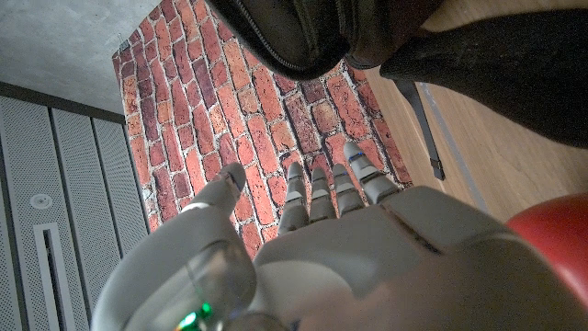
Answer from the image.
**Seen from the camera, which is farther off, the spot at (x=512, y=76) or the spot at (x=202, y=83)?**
My answer is the spot at (x=202, y=83).

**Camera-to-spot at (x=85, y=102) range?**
It's 135.2 centimeters away.

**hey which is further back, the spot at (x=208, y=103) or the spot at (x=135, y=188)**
The farther one is the spot at (x=135, y=188).

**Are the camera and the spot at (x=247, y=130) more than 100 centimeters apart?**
no

